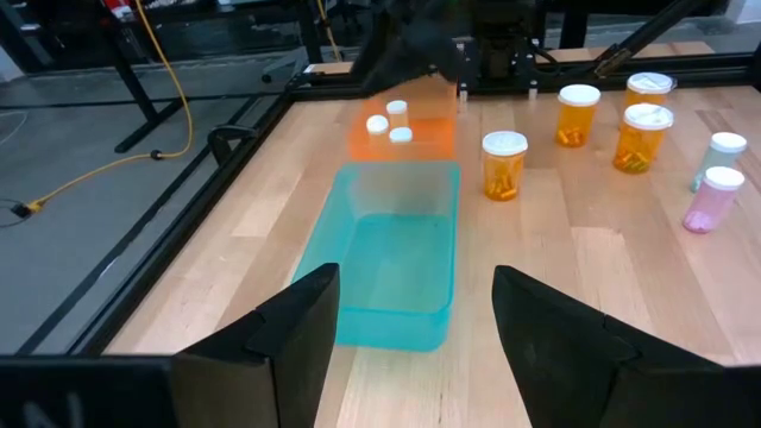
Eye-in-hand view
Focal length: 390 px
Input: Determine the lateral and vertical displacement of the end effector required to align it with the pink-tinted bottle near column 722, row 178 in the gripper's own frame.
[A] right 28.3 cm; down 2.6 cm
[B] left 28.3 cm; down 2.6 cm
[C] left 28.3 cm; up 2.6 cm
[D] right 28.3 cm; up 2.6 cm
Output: A
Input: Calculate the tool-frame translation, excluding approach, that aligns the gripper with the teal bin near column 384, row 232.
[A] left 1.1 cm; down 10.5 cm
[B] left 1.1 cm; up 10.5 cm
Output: A
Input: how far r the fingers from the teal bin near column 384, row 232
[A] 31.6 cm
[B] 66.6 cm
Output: A
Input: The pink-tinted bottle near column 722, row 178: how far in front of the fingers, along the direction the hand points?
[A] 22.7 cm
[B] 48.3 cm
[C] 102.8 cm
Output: A
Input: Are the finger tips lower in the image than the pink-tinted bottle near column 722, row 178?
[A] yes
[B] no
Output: A
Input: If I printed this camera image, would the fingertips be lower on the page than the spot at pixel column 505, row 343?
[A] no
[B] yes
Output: A
